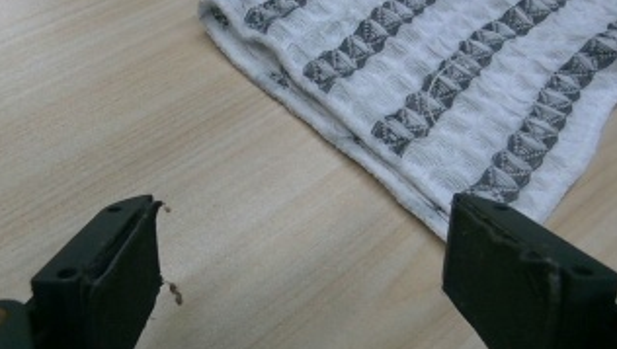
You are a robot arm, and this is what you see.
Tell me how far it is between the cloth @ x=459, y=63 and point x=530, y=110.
3.2 centimeters

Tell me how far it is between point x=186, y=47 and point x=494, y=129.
11.9 centimeters

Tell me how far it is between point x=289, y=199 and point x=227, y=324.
4.3 centimeters

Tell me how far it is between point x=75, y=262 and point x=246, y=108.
9.4 centimeters

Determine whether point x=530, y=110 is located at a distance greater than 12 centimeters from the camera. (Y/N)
Y

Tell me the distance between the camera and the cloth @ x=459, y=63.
17.7 centimeters

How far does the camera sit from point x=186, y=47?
15.9 centimeters

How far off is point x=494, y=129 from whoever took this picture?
16.3 centimeters

